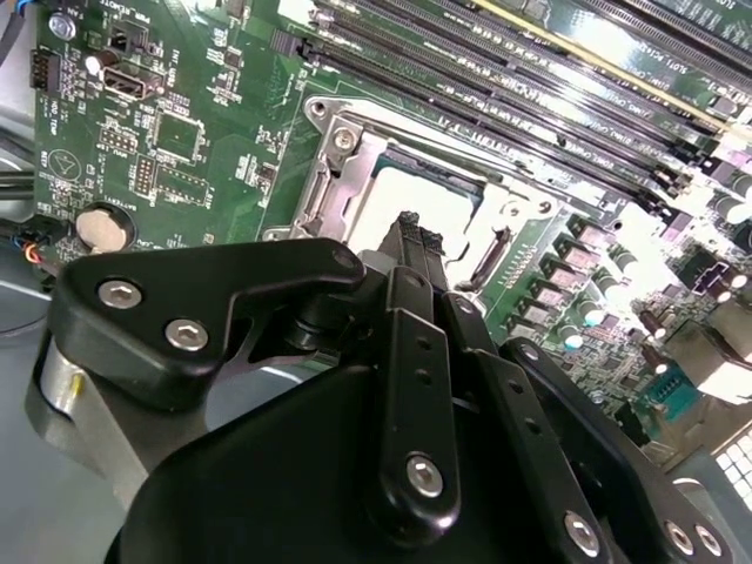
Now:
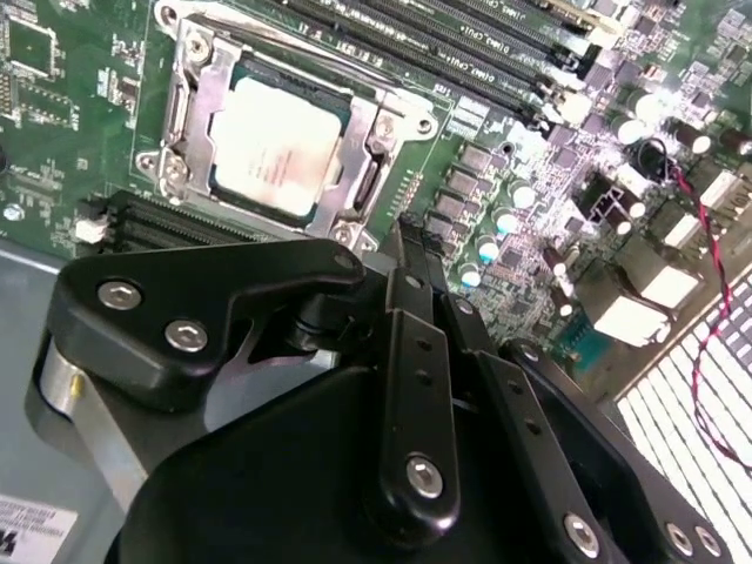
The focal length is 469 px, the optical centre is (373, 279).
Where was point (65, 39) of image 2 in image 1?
[212, 129]
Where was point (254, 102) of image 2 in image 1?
[392, 187]
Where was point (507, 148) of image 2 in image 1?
[617, 225]
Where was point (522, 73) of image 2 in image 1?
[641, 162]
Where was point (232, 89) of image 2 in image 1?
[373, 177]
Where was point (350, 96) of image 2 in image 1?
[483, 183]
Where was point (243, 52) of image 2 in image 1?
[389, 144]
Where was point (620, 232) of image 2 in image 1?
[721, 300]
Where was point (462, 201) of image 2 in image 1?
[572, 272]
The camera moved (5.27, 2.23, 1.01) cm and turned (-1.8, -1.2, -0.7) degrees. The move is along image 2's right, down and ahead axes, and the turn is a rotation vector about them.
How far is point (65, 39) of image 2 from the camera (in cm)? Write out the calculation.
Same point in image 1: (212, 129)
Lens distortion: small
With the camera's turn undone = (212, 129) rotated by (1.8, 1.2, 0.7) degrees = (223, 112)
Parallax in x = 223 - 65 = 158 px
Pixels from centre = 223 - 373 = -150 px
Depth = (focal length × move right - pixels from centre × move ahead) / parallax = (469 × 5.27 - (-150) × 1.01) / 158 = (2471.63 - (-151.5)) / 158 = 2623.13 / 158 = 16.6 cm
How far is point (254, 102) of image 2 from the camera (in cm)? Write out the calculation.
Same point in image 1: (392, 187)
Lens distortion: small
With the camera's turn undone = (392, 187) rotated by (1.8, 1.2, 0.7) degrees = (403, 172)
Parallax in x = 403 - 254 = 149 px
Pixels from centre = 403 - 373 = 30 px
Depth = (focal length × move right - pixels from centre × move ahead) / parallax = (469 × 5.27 - 30 × 1.01) / 149 = (2471.63 - 30.3) / 149 = 2441.33 / 149 = 16.4 cm
